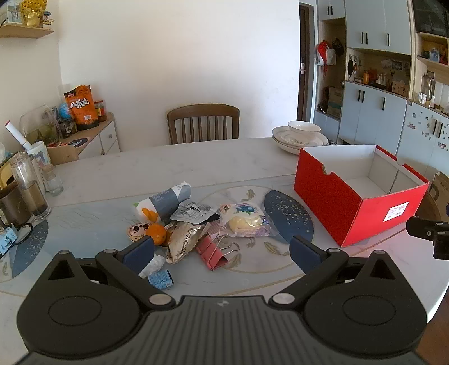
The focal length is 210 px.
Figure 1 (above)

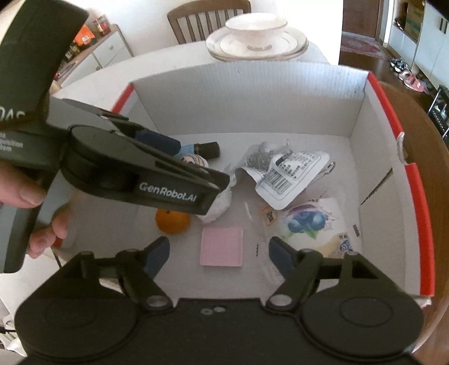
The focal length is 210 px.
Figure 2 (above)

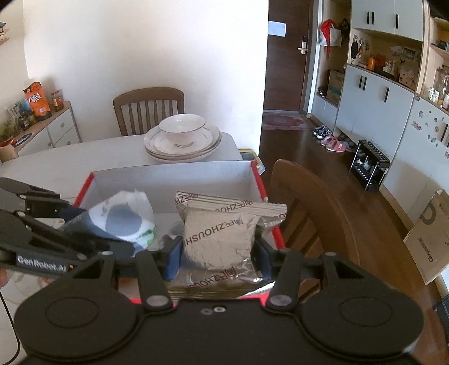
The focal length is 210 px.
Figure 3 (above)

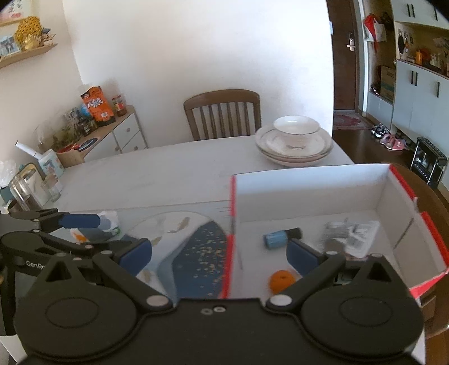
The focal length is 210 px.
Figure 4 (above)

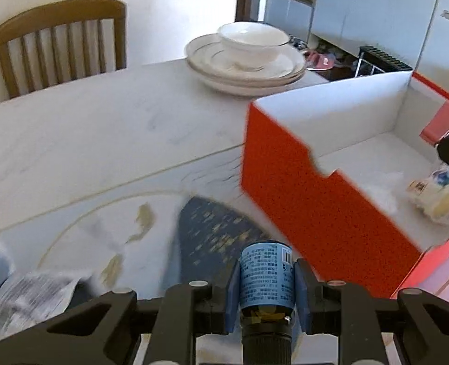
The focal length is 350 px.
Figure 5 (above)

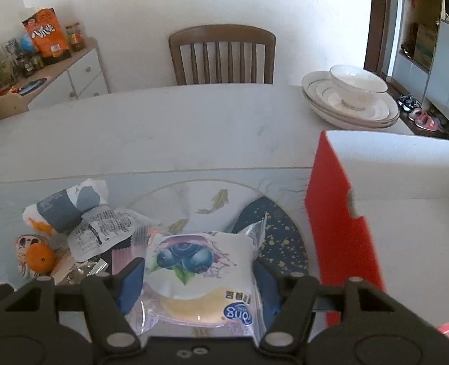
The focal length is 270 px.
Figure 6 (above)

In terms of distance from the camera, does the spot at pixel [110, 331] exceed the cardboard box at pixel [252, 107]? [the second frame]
no

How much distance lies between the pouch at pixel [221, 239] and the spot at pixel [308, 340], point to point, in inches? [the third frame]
3.5 in

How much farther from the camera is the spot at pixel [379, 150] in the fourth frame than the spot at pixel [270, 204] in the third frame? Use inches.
61.8 in

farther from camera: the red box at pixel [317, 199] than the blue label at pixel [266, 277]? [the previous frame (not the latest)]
yes

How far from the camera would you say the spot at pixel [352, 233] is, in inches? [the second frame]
7.4 in

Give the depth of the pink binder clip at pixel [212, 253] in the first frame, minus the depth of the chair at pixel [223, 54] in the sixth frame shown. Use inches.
-31.3 in

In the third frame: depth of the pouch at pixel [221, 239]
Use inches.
4.9 in

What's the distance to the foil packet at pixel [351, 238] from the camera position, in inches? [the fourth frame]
9.7 in

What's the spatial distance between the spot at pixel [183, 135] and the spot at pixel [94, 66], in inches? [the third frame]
41.3 in

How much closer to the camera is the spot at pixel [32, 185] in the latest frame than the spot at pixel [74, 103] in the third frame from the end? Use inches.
26.2 in

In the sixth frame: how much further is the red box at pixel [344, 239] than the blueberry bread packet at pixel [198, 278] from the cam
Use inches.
3.5 in

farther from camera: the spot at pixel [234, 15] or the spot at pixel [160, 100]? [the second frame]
the spot at pixel [234, 15]

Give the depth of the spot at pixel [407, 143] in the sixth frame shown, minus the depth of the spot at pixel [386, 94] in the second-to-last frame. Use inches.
-6.2 in

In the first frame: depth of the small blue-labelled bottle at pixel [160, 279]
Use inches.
10.8 in

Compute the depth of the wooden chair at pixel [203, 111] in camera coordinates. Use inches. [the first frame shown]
49.8 in

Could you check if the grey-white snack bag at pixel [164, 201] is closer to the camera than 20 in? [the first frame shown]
yes

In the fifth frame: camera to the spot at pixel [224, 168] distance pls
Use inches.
16.4 in

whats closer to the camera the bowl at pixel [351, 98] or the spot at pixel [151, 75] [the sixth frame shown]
the bowl at pixel [351, 98]

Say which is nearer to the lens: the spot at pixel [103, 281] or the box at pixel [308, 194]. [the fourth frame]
the spot at pixel [103, 281]

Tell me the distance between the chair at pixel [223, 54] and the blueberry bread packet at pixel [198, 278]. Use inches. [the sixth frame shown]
46.0 in

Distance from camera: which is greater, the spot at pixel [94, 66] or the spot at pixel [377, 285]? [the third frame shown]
the spot at pixel [94, 66]

